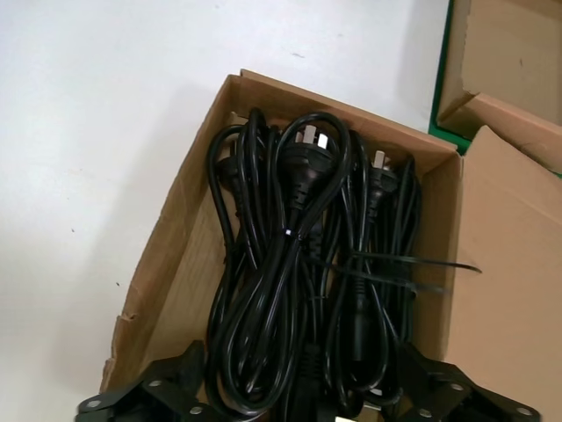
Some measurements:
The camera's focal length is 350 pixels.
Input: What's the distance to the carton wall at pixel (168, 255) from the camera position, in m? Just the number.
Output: 0.232
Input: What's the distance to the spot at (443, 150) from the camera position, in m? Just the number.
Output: 0.268
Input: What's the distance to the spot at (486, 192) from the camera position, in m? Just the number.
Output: 0.274
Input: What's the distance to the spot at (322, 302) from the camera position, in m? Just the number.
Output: 0.243
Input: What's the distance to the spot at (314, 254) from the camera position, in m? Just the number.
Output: 0.250
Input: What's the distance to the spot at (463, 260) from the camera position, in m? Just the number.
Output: 0.245
